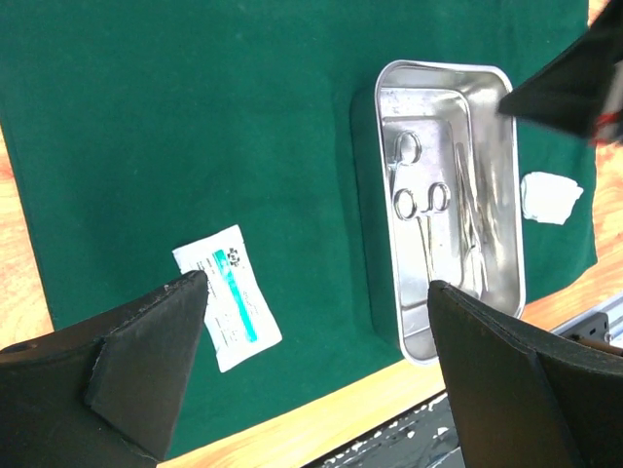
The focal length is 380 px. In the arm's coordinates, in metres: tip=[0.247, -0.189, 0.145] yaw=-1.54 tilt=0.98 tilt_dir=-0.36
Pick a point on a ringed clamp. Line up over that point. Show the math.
Ringed clamp: pixel (425, 231)
Where the gripper would land: (225, 263)
Error right in the picture: about 0.190 m
Error up in the picture: about 0.027 m
Picture right, in the arm's axes = (cos(yaw), sin(yaw)) = (cos(-1.54), sin(-1.54)) = (0.031, -1.000)
Picture up, in the arm's axes = (-sin(yaw), cos(yaw)) = (1.000, 0.031)
Move = error right * picture right + error up * picture up = 0.190 * (0.031, -1.000) + 0.027 * (1.000, 0.031) = (0.033, -0.189) m
Goal = tip + move = (0.247, -0.189) + (0.033, -0.189) = (0.280, -0.378) m
Distance to move = sqrt(0.033^2 + (-0.189)^2) = 0.192 m
Lined up before moving (within 0.02 m)? 0.192 >= 0.02, so no
